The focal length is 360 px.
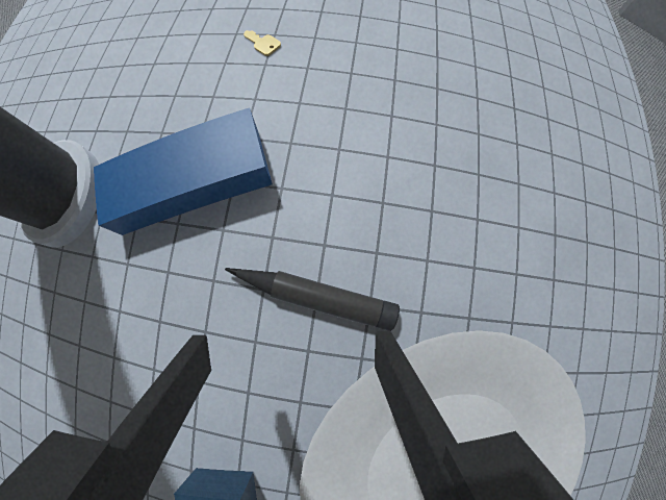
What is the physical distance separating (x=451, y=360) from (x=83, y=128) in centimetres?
35.0

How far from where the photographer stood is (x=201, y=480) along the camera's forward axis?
19.0 centimetres

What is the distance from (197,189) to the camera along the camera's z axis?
0.689ft

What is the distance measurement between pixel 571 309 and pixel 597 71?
10.32 inches

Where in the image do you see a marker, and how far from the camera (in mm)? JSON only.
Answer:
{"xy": [323, 297], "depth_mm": 215}

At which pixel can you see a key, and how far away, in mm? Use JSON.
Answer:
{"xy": [263, 43], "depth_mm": 263}

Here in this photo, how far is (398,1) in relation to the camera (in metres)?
0.279

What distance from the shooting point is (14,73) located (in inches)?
10.47

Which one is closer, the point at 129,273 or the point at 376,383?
the point at 376,383

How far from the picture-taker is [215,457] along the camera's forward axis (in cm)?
21.2

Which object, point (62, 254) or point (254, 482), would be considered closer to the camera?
point (254, 482)

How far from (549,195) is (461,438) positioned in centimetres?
19.7

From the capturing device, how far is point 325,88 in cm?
25.9

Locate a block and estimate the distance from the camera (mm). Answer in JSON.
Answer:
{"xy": [181, 173], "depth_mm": 211}

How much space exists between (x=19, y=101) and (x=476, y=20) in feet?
1.600

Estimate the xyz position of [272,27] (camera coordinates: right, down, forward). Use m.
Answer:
(-0.053, -0.197, 0.270)

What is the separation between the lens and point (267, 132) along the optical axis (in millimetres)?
252

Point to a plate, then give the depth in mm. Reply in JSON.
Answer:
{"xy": [470, 403], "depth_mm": 218}

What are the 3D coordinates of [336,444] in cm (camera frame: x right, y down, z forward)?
(0.3, 12.1, 20.0)

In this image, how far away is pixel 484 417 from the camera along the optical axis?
8.51 inches

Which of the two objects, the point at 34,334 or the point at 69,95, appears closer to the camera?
the point at 34,334
